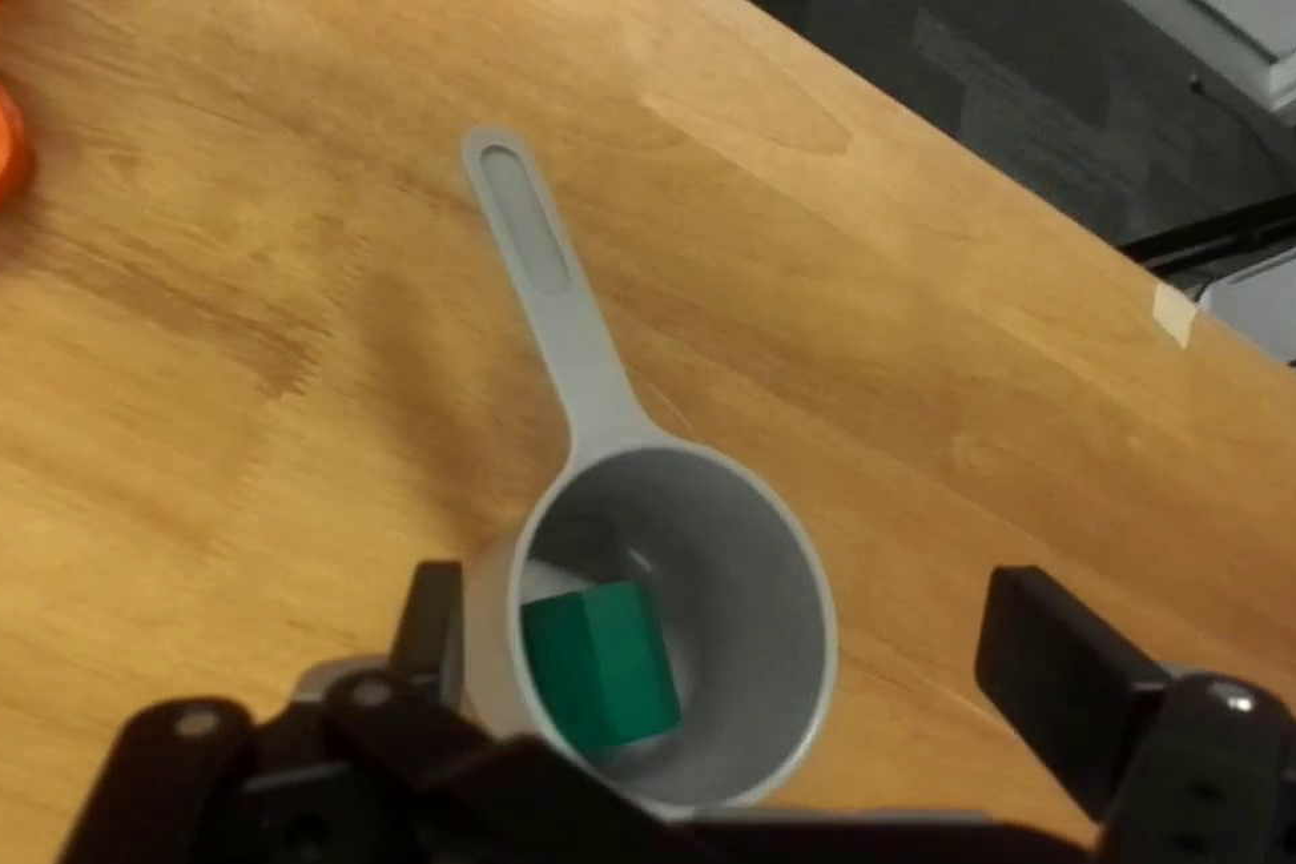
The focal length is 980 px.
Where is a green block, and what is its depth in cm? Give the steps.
Pixel: (591, 630)
Endpoints: (580, 591), (618, 744)
Apparent span = √((618 - 580)² + (744 - 591)²) = 158 px
Real span ≈ 3.9 cm
Depth = focal length × real span / apparent span = 980 × 3.9 / 158 = 24.2 cm
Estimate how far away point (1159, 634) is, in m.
0.37
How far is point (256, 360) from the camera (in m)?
0.26
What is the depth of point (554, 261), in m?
0.23
